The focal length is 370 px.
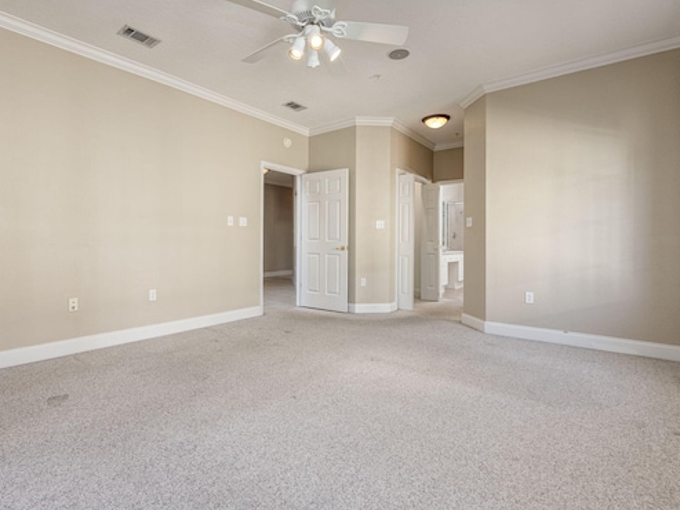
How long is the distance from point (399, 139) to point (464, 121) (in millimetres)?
976

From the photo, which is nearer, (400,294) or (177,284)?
(177,284)

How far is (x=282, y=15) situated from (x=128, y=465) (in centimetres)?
263

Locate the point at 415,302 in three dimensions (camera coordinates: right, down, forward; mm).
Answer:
(1254, 797, 6389)

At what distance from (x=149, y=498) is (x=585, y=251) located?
398 centimetres

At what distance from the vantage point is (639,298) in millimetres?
3525

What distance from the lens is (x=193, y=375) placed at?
2704 millimetres

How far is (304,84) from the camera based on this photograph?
4043mm

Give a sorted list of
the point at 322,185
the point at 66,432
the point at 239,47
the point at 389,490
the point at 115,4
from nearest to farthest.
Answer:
the point at 389,490
the point at 66,432
the point at 115,4
the point at 239,47
the point at 322,185

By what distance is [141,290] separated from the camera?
3.64 metres

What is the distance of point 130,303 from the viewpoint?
11.6 feet

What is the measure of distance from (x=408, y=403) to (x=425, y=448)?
51cm

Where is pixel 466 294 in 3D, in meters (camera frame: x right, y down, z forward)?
(1.51, 0.47, 4.61)

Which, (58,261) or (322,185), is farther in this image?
(322,185)

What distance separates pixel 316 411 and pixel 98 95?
337 centimetres

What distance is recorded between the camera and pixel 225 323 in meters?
4.45

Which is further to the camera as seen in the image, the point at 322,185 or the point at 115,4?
the point at 322,185

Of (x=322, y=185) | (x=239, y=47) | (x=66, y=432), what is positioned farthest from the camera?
(x=322, y=185)

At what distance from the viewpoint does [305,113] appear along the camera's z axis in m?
4.97

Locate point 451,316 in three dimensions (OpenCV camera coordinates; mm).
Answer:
(1496, 829, 5186)

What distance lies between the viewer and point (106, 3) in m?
2.55

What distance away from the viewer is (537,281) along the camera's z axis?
3960mm

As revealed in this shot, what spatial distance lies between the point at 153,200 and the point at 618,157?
451cm
